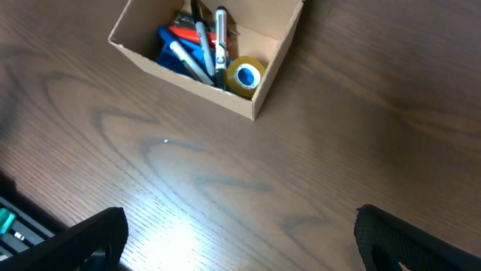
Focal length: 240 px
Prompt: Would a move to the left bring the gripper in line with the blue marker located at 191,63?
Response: yes

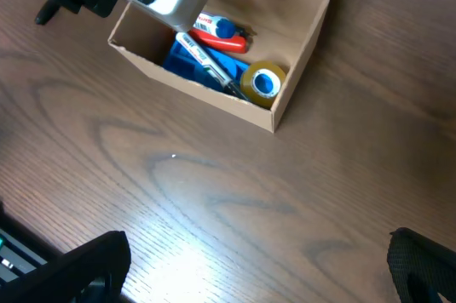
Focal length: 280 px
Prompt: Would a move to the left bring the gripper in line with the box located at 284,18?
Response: no

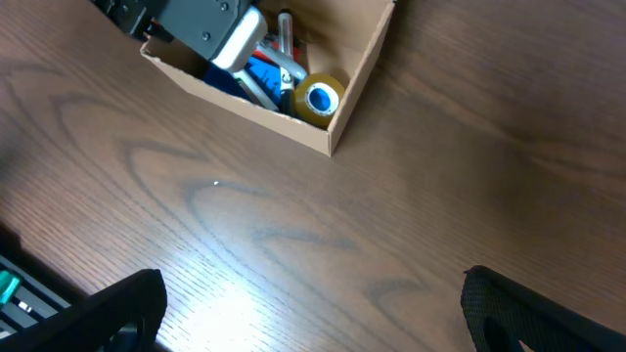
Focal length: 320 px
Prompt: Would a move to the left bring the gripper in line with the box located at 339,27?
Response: no

